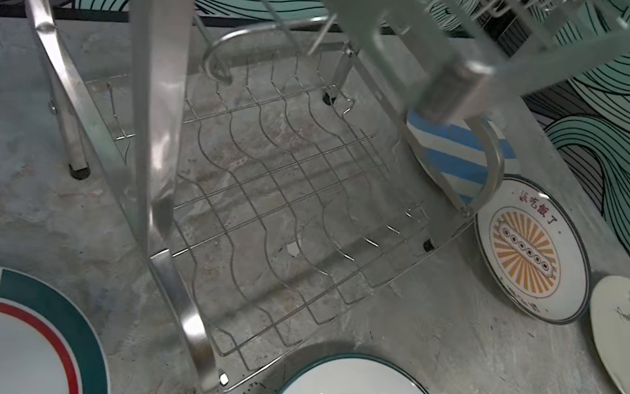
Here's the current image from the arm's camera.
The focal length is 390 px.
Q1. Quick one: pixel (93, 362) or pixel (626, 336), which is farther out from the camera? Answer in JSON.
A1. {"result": "pixel (626, 336)"}

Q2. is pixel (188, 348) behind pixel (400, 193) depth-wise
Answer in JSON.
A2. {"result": false}

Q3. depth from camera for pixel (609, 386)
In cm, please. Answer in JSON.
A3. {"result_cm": 46.5}

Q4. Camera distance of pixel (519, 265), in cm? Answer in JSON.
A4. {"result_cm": 50.4}

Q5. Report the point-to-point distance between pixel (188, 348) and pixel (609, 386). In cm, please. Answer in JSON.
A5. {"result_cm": 52.9}

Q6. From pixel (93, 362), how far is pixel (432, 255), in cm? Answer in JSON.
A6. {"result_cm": 35.9}

